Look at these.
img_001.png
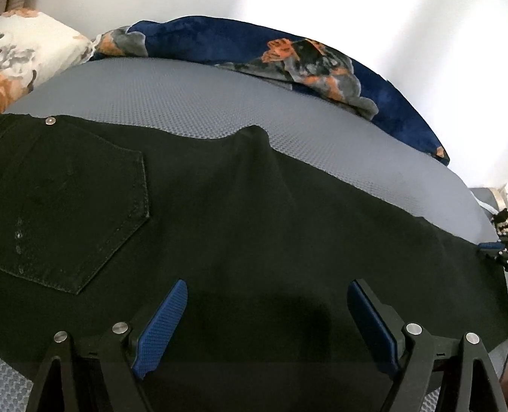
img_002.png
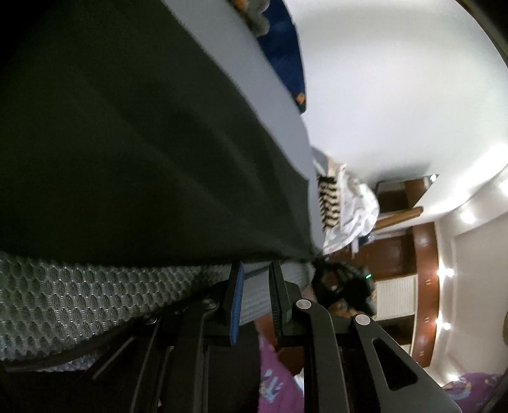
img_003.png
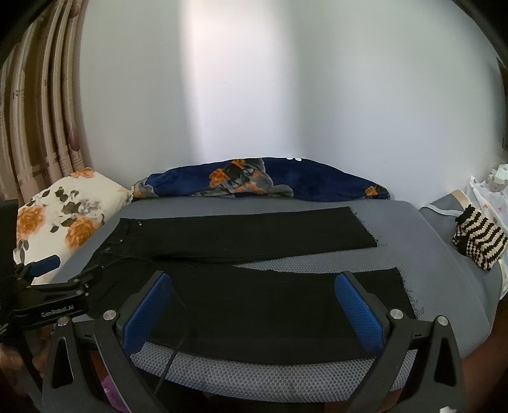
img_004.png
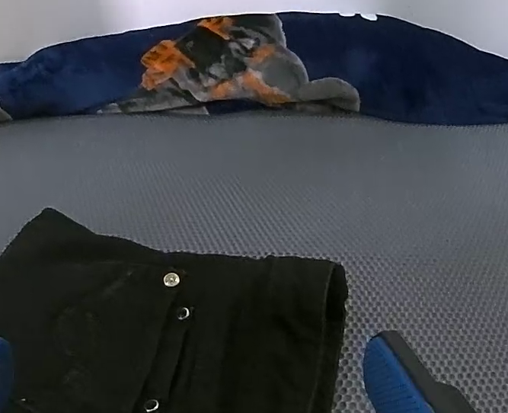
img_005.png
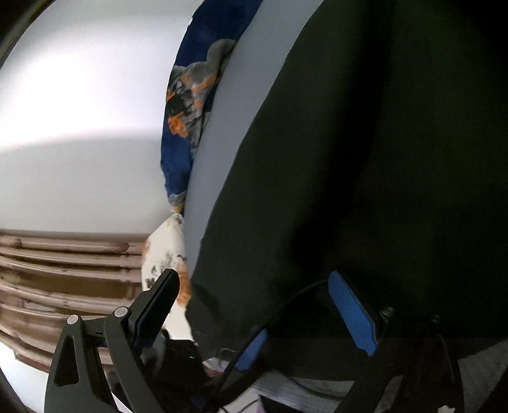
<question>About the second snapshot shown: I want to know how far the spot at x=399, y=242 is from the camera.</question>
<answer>129.8in from the camera.</answer>
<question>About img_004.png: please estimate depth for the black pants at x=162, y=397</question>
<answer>It's about 8.9in away.</answer>
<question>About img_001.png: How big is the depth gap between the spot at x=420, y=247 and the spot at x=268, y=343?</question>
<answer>The spot at x=420, y=247 is 3.9in farther back.</answer>
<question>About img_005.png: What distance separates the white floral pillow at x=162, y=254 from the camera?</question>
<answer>That's 30.6in.</answer>
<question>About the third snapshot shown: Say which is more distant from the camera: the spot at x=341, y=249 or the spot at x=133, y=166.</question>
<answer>The spot at x=133, y=166 is further.</answer>
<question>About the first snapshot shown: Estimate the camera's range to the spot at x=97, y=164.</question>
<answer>Around 5.1in.</answer>
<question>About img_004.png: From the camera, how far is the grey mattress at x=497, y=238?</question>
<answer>It's roughly 14.7in from the lens.</answer>
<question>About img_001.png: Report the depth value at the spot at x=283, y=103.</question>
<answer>Roughly 14.3in from the viewpoint.</answer>
